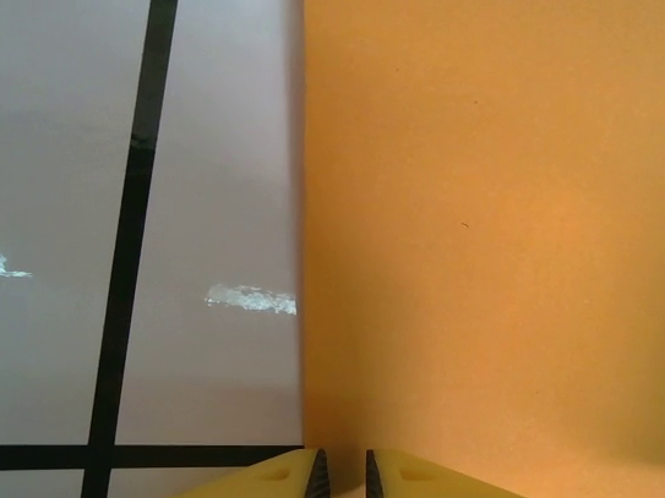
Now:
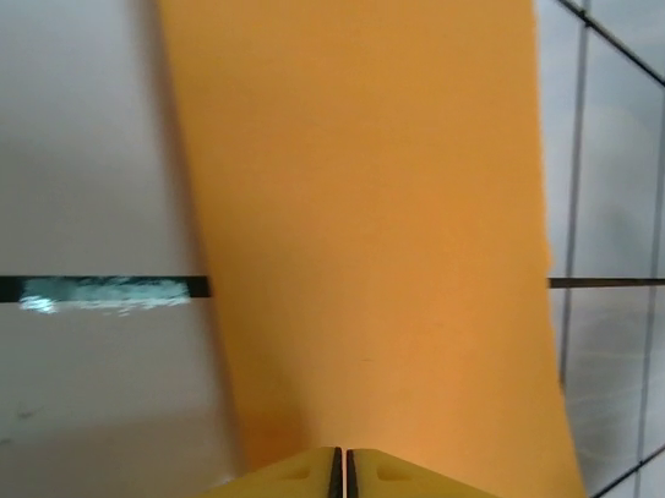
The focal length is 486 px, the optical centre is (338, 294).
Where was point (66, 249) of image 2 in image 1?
[257, 423]
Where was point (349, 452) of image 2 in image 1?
on the gripper
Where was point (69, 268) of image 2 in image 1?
[256, 439]
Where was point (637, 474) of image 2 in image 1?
out of view
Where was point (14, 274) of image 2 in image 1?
[216, 444]
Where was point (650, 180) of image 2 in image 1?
out of view
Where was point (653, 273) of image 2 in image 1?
out of view
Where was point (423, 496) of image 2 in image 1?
on the gripper
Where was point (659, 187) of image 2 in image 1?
out of view
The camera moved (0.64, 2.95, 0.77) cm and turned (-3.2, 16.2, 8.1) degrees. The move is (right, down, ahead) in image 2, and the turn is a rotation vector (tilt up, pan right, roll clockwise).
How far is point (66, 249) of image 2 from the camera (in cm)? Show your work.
Match in image 1: (257, 423)
Lens distortion: small
With the camera's turn undone = (257, 423) rotated by (3.2, -16.2, -8.1) degrees = (127, 425)
Disparity in y = 425 − 249 = 176 px
Pixels from centre = 425 − 294 = 131 px
Depth = (focal length × move down − pixels from centre × move ahead) ÷ disparity = (486 × 2.95 − 131 × 0.77) ÷ 176 = (1433.7 − 100.87) ÷ 176 = 1332.83 ÷ 176 = 7.6 cm
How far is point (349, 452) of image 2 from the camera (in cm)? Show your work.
Match in image 1: it moves with the camera, so can't triangulate
Estimated depth ≈ 8.8 cm
